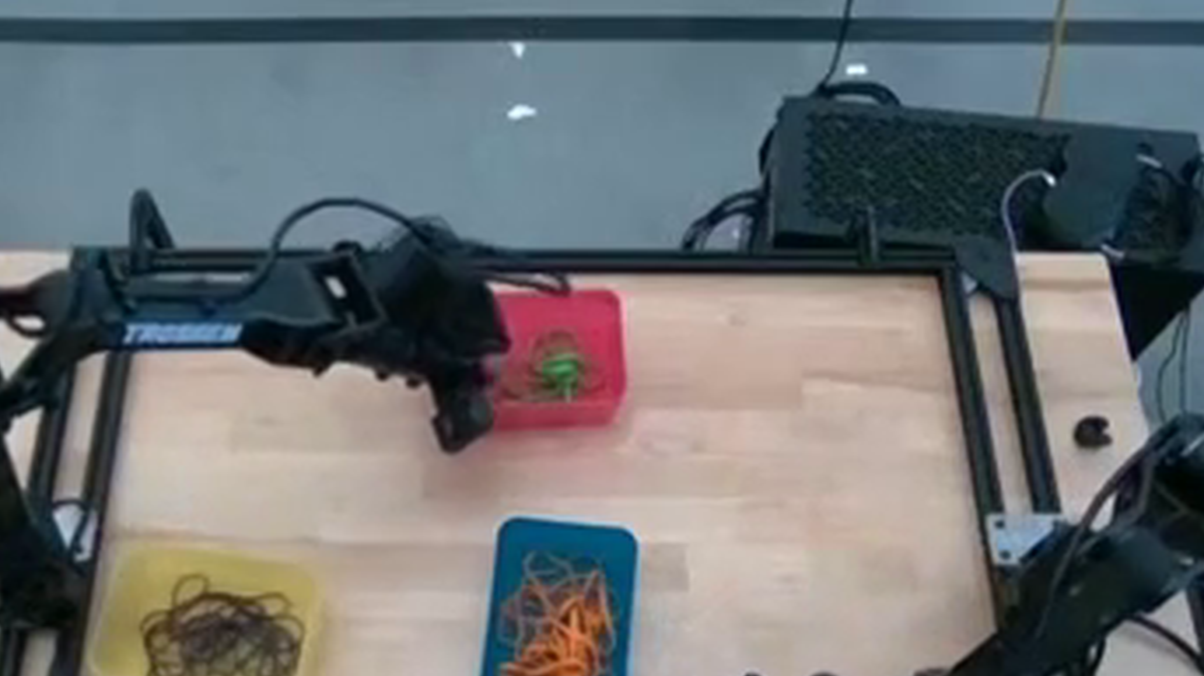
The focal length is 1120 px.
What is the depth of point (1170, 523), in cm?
71.5
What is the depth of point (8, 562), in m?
0.892
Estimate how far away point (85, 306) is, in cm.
71.4
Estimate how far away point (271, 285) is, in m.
0.828
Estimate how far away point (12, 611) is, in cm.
94.0
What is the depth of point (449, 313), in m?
0.950
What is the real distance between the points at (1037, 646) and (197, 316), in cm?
58.2
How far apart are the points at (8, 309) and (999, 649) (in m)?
0.673
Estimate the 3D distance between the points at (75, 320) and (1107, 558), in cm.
64.3
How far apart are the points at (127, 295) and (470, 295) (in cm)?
30.1
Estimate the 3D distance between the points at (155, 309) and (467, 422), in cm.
29.6
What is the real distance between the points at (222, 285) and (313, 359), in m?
0.089
